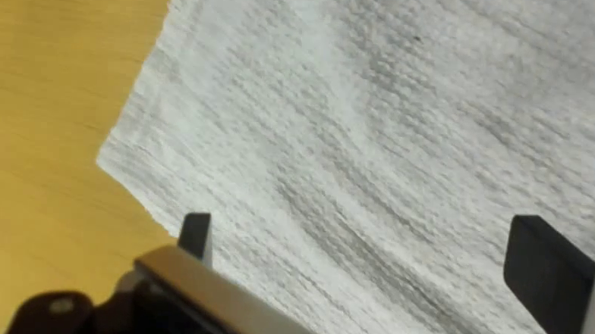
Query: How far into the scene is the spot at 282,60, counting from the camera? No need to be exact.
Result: 25 cm
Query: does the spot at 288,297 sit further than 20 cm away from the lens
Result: yes
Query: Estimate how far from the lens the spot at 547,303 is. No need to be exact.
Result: 15 cm
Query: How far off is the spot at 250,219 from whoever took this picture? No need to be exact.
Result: 30 cm
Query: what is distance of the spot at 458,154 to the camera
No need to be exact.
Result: 23 cm
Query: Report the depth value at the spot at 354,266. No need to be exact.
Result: 27 cm
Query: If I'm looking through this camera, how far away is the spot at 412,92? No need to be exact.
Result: 23 cm
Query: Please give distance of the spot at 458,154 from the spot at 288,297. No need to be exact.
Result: 12 cm
